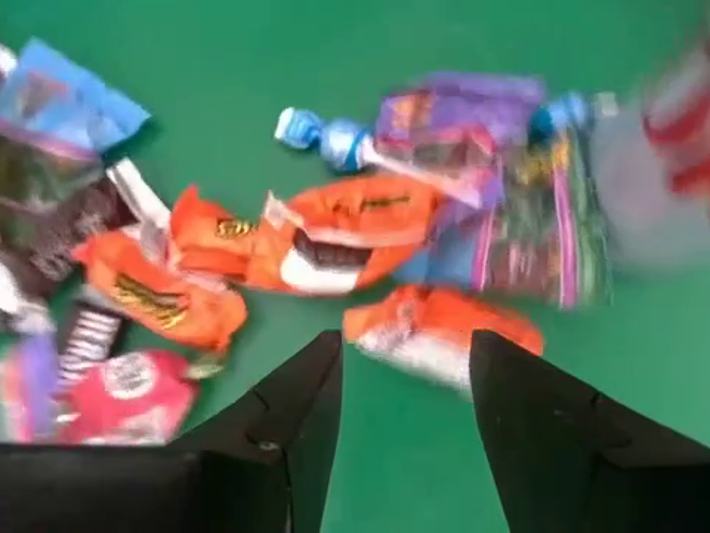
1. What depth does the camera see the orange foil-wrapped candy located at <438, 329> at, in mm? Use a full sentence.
From the lens, the orange foil-wrapped candy located at <438, 329> is about 182 mm away.
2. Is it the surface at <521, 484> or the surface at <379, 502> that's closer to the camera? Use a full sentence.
Between the surface at <521, 484> and the surface at <379, 502>, the one more in the foreground is the surface at <521, 484>.
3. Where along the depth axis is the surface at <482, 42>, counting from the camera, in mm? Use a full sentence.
Seen from the camera, the surface at <482, 42> lies at a depth of 226 mm.
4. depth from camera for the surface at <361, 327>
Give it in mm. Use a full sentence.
Measured from the camera, the surface at <361, 327> is 193 mm away.
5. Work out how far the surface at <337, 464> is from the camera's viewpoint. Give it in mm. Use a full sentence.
The surface at <337, 464> lies at roughly 194 mm from the camera.
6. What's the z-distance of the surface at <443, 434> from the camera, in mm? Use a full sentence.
The distance between the lens and the surface at <443, 434> is 196 mm.
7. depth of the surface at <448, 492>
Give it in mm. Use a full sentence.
The picture puts the surface at <448, 492> at a depth of 192 mm.
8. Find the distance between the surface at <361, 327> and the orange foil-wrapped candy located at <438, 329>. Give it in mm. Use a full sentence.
The distance separating the surface at <361, 327> and the orange foil-wrapped candy located at <438, 329> is roughly 31 mm.
